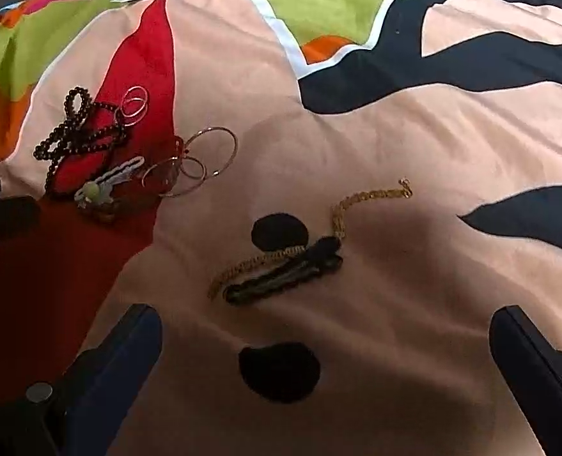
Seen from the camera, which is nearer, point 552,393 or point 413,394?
point 552,393

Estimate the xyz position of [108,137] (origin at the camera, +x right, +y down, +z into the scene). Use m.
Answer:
(-0.146, -0.072, 0.301)

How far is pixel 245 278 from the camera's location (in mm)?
175

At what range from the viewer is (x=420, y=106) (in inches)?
9.14

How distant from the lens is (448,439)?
10.9 centimetres

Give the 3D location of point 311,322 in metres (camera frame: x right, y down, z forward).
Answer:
(0.011, 0.037, 0.149)

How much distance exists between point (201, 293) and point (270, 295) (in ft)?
0.116

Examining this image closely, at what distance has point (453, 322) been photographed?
14.6 cm

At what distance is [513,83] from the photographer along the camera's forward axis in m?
0.222

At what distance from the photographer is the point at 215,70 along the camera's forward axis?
29.7cm

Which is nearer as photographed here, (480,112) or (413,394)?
(413,394)

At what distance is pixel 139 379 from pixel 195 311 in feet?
0.223

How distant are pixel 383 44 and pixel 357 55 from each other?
0.033 metres

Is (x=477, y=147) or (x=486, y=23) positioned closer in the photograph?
(x=477, y=147)

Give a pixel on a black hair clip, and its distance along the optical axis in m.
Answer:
(285, 273), 0.171 m

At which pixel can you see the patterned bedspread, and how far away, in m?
[461, 110], 0.221 m

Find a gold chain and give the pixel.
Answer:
(359,197)

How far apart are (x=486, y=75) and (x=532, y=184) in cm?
8.7

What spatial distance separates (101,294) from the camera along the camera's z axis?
175 millimetres

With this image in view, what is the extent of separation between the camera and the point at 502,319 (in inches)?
3.69
